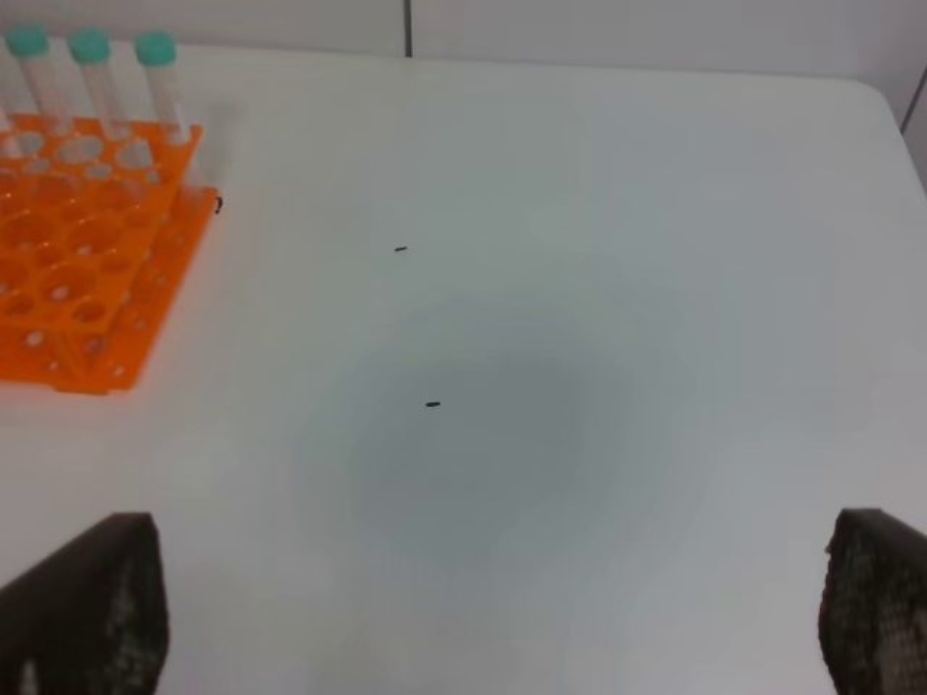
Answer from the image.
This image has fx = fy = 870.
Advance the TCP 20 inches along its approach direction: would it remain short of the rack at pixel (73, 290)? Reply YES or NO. NO.
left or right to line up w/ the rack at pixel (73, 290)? Left.
